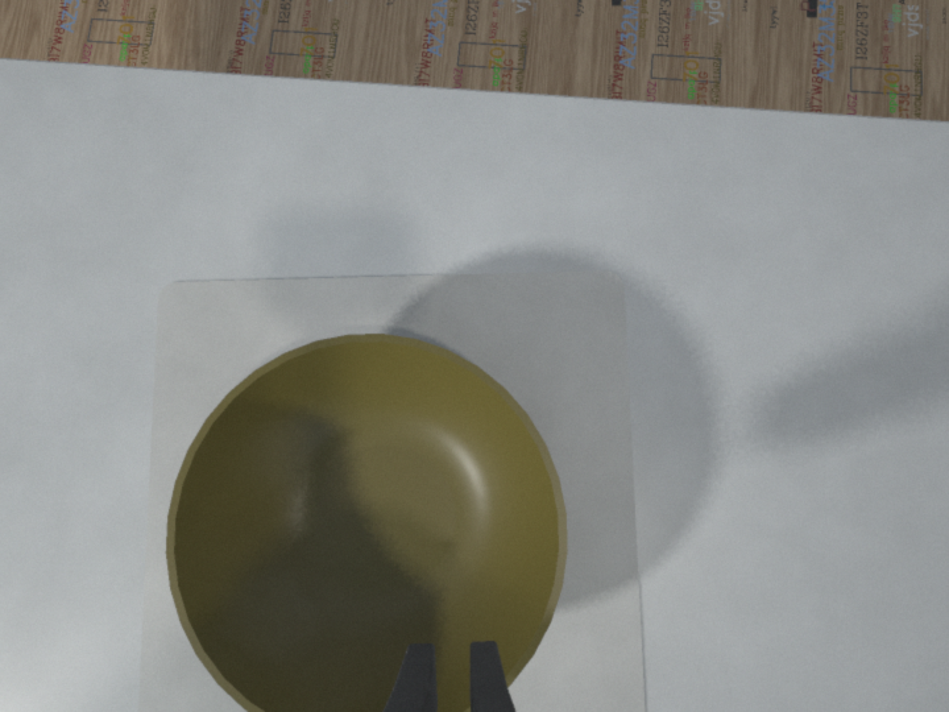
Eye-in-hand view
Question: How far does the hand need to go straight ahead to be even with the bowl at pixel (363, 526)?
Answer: 8.1 centimetres

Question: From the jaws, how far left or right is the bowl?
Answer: 4.0 centimetres to the left

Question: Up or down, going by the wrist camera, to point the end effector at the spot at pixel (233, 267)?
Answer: Up

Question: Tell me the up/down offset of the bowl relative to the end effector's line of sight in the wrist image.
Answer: 0.6 centimetres up

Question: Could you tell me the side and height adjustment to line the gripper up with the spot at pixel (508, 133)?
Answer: 2.1 centimetres to the right, then 17.2 centimetres up

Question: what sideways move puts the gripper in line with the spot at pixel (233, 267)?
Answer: 10.2 centimetres to the left

